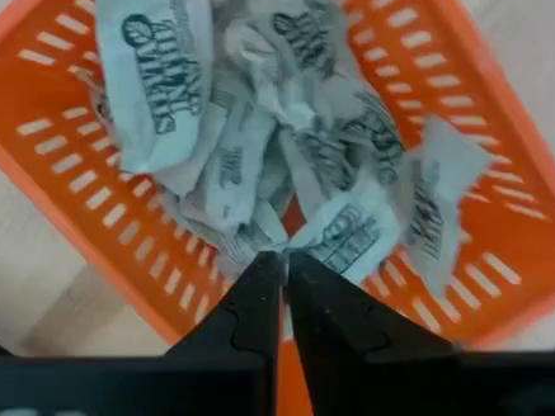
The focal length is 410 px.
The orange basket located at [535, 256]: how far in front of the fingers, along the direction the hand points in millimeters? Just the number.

9

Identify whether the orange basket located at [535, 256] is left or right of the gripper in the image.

right

